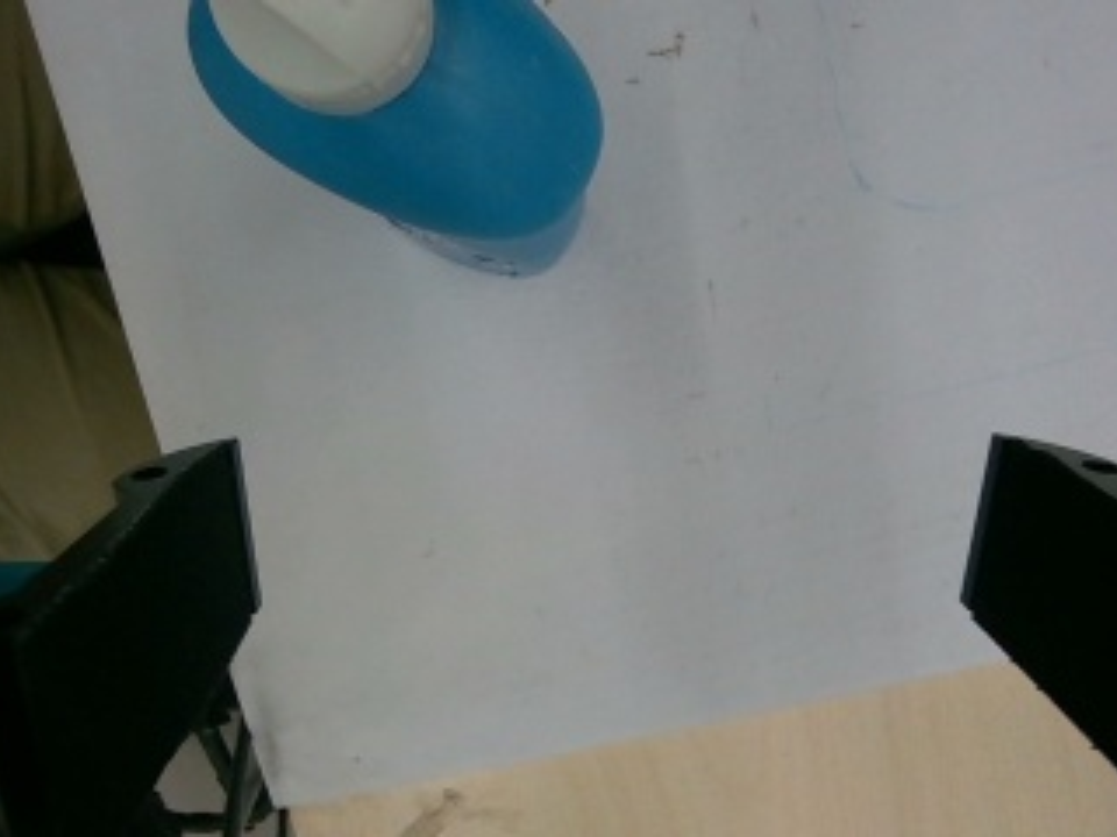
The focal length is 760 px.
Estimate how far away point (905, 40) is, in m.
0.291
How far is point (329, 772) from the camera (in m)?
0.335
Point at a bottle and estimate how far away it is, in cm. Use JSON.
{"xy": [417, 99], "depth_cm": 13.0}
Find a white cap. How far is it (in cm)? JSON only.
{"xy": [333, 50], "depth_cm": 11.3}
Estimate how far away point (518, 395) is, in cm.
31.2
